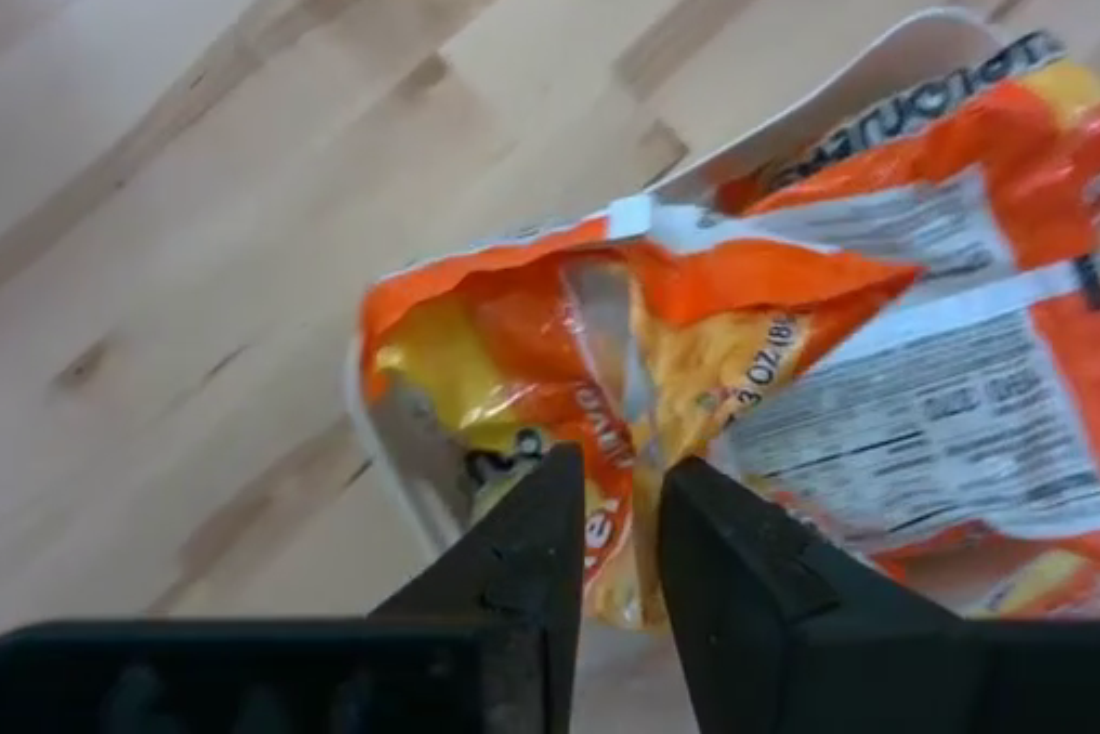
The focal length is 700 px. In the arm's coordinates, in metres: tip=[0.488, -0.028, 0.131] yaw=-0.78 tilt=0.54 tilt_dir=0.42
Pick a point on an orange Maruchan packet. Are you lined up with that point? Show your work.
Orange Maruchan packet: at (572, 367)
Going straight down, the gripper lands at: (605, 472)
Offset right in the image ≈ -0.005 m
Offset up in the image ≈ 0.018 m
Image right, in the arm's axes = (cos(yaw), sin(yaw)) = (cos(-0.78), sin(-0.78)) = (0.711, -0.703)
Image up, in the arm's axes = (-sin(yaw), cos(yaw)) = (0.703, 0.711)
Move = offset right · image right + offset up · image up = -0.005 · (0.711, -0.703) + 0.018 · (0.703, 0.711) = (0.009, 0.016) m
New position = tip + move = (0.488, -0.028) + (0.009, 0.016) = (0.497, -0.012) m
Distance to move = √(0.009² + 0.016²) = 0.018 m
Lined up (within 0.02 m)? 0.018 < 0.02, so yes
